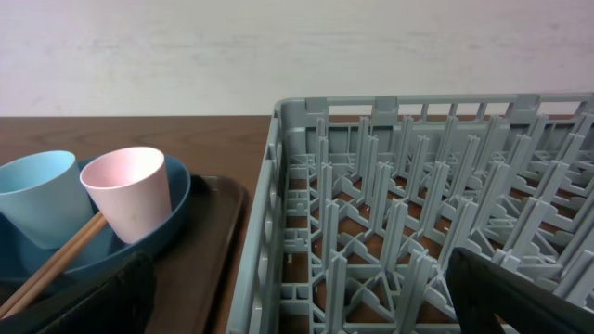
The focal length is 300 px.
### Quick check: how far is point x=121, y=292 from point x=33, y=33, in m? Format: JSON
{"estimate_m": 0.702}

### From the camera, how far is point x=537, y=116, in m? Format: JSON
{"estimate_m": 0.358}

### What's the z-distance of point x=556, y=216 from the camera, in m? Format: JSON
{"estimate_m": 0.312}

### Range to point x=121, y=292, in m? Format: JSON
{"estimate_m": 0.075}

